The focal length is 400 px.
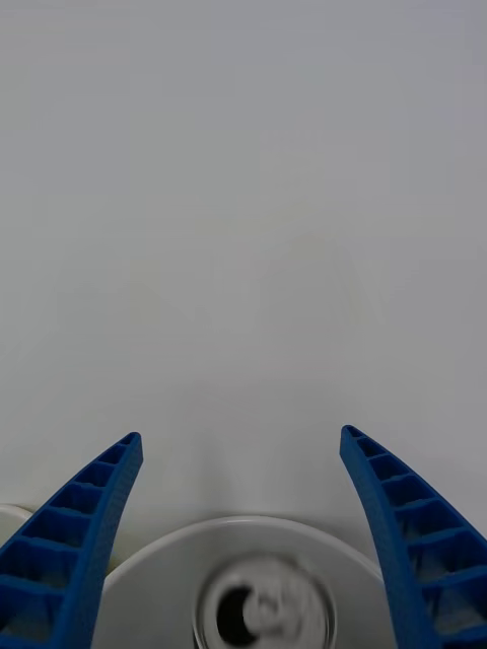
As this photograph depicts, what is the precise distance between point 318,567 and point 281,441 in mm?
92

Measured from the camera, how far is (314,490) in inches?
9.51

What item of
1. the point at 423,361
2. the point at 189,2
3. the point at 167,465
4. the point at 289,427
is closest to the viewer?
the point at 189,2

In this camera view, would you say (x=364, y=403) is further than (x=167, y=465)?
No

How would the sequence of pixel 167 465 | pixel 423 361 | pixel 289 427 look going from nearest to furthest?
pixel 423 361
pixel 289 427
pixel 167 465

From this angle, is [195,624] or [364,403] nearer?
[364,403]

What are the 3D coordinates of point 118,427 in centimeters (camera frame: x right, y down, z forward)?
(-7.2, 5.9, 23.6)

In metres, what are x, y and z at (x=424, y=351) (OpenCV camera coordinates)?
(0.089, 0.012, 0.192)

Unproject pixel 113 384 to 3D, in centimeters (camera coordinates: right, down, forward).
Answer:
(-7.1, 3.2, 22.3)

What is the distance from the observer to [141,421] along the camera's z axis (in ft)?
0.759

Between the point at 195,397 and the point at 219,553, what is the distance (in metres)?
0.119

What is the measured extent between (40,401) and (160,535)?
4.99 inches

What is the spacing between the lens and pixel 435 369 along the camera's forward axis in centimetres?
19.3

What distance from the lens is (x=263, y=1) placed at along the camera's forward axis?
15.8 cm

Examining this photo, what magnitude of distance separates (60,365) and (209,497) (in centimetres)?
12.5

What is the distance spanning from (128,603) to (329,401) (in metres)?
0.177

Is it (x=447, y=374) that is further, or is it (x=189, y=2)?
(x=447, y=374)

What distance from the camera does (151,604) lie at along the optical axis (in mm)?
250

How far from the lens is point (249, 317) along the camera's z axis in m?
0.199

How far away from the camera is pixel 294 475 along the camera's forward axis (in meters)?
0.237

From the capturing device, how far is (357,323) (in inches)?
7.60

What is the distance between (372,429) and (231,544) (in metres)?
0.126

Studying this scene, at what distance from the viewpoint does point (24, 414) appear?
241 mm
